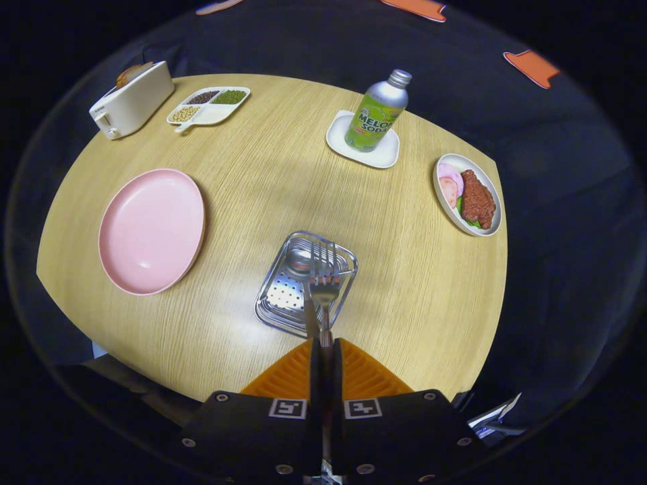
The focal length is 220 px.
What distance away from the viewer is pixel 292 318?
0.274m

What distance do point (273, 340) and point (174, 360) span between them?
6.79 inches

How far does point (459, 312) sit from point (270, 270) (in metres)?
0.332

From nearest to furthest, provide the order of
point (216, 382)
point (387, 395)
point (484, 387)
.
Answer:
point (387, 395), point (216, 382), point (484, 387)

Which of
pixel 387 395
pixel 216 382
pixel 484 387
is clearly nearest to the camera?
pixel 387 395

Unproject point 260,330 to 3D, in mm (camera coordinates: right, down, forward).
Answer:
(-86, 136, 269)

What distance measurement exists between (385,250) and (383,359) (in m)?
0.195

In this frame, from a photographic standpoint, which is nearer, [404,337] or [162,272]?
[162,272]

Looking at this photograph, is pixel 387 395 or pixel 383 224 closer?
pixel 387 395

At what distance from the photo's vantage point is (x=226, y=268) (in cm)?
28.3

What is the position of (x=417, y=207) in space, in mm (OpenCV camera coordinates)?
(166, -72, 363)

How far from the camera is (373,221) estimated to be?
0.339m

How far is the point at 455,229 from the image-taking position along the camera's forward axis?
366 mm

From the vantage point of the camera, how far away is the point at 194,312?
258mm

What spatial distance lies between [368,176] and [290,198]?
0.473 feet

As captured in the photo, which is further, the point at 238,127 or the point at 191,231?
the point at 238,127

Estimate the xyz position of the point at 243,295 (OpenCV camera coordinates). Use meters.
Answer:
(-0.109, 0.081, 0.278)

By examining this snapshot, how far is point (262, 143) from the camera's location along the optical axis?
347 millimetres

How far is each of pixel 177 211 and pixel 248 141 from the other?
187mm

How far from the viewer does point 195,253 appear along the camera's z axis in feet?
0.833

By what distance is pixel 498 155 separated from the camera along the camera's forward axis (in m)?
0.491

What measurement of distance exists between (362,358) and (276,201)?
0.907ft

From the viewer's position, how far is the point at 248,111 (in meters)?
0.364
